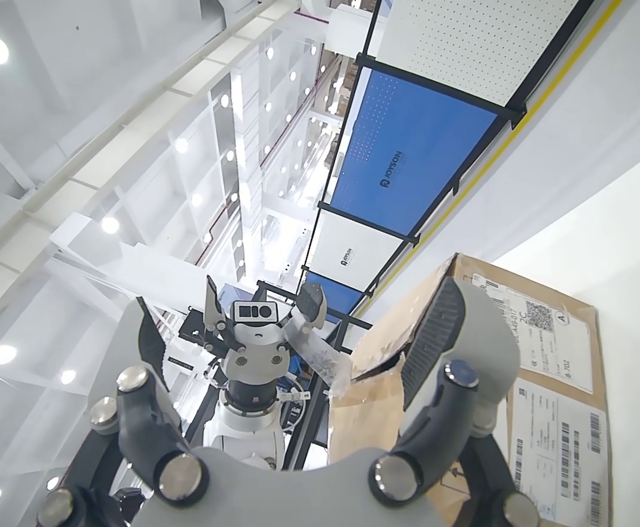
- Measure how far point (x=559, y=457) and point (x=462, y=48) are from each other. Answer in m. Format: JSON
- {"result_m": 2.3}
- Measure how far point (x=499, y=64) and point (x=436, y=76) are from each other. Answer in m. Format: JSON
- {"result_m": 0.4}
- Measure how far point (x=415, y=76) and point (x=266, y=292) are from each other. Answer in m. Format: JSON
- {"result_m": 1.8}
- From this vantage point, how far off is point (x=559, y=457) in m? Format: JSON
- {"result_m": 0.2}
